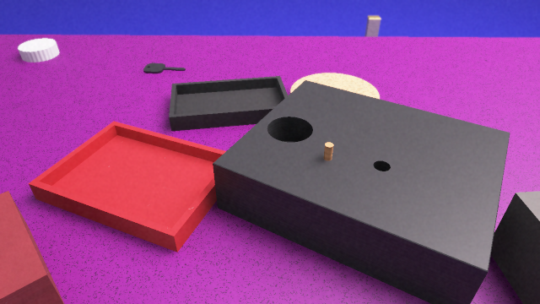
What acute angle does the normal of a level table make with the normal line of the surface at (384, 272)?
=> about 90 deg
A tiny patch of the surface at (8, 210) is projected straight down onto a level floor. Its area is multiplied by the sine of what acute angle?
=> about 90 deg
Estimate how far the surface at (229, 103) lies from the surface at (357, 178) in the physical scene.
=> about 20.6 cm
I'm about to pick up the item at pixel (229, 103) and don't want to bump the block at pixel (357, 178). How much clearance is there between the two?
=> about 0.8 cm
